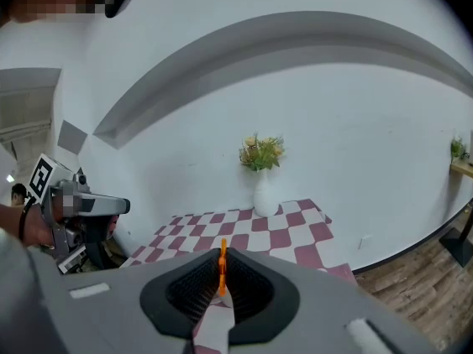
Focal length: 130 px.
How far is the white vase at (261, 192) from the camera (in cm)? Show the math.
Physical span ≈ 16.5 cm
Opposite edges: (257, 177), (269, 216)
Apparent span = √((269 - 257)² + (216 - 177)²) = 41 px
Distance from the camera = focal length · physical span / apparent span = 130 · 16.5 / 41 = 52.3 cm
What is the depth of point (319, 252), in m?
0.28
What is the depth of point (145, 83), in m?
0.42
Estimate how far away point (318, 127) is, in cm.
42.2
